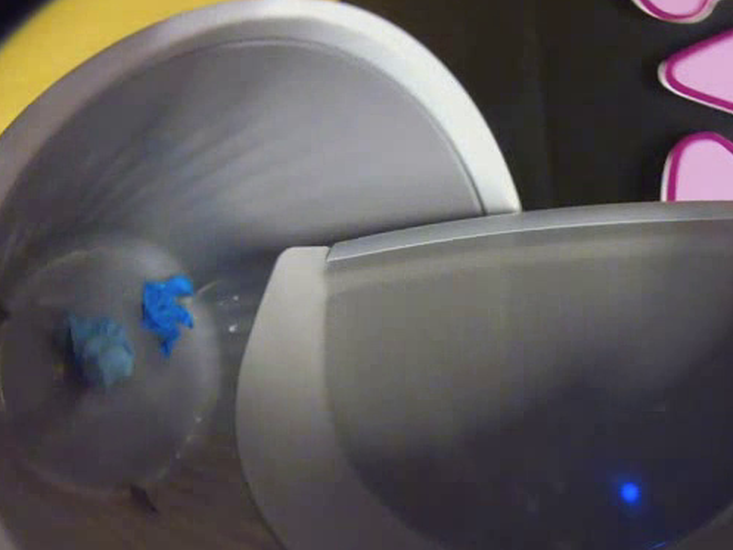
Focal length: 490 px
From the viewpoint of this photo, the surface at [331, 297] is 7.5 inches away.
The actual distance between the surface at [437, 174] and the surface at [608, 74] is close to 6.7 inches.
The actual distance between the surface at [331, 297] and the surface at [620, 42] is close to 10.1 inches.
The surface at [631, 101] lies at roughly 9.9 inches from the camera.
